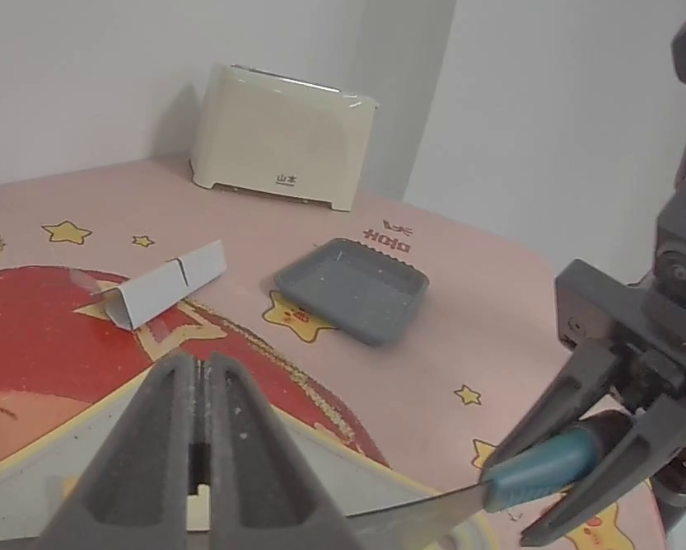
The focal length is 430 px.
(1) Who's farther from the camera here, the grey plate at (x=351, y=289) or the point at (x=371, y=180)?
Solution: the point at (x=371, y=180)
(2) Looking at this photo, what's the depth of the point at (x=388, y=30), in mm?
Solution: approximately 1352 mm
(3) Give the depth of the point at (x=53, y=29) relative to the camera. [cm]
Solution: approximately 30.9 cm
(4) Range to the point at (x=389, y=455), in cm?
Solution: approximately 25.7 cm
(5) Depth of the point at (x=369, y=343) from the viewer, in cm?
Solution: approximately 35.0 cm
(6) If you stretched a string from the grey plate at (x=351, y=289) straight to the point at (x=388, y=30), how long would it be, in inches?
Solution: approximately 49.5 in
